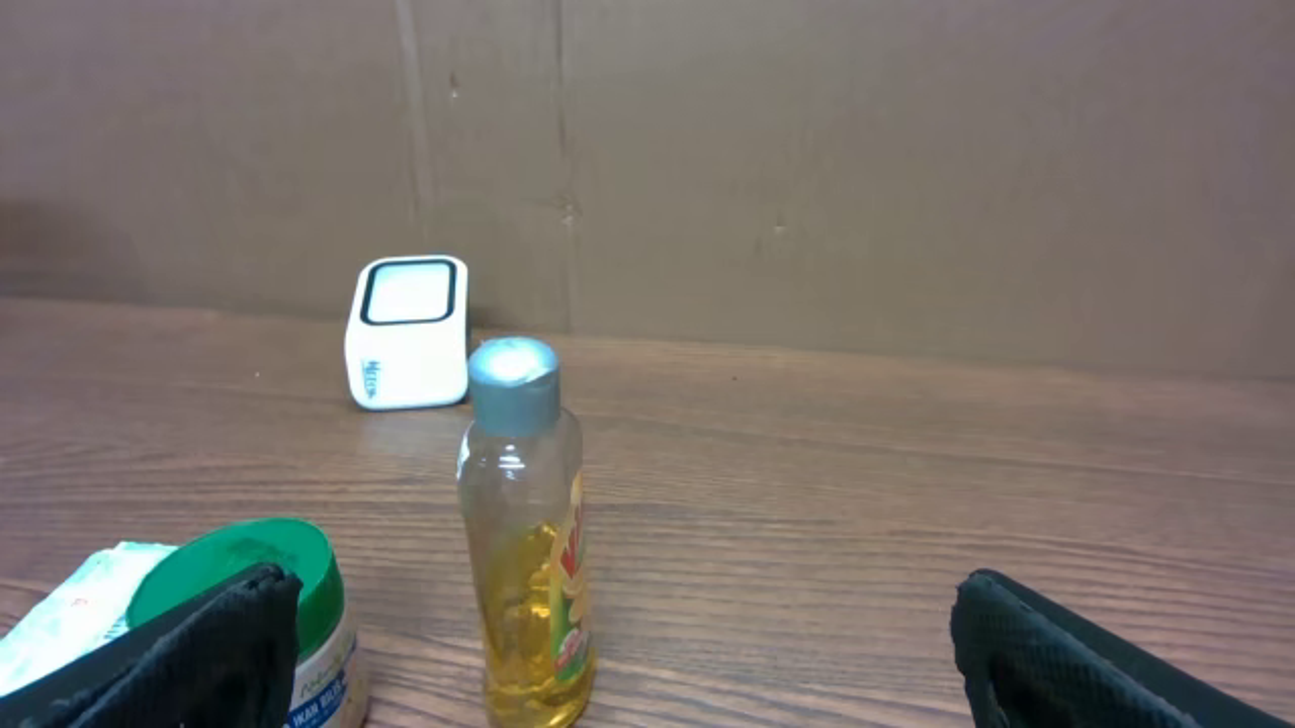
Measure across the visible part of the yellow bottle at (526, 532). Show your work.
Real size ≈ 4.1 cm
Edges: (467, 536), (580, 529)
Size in the image = √((580 - 467)² + (536 - 529)²) = 113 px
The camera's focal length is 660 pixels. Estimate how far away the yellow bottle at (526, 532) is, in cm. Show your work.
Distance from the camera = focal length × real size / size in the image = 660 × 4.1 / 113 = 23.9 cm
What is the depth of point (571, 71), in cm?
55.8
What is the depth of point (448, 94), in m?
0.58
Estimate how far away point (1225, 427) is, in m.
0.50
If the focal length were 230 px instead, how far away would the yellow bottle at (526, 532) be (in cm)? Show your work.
Distance from the camera = focal length × real size / size in the image = 230 × 4.1 / 113 = 8.3 cm
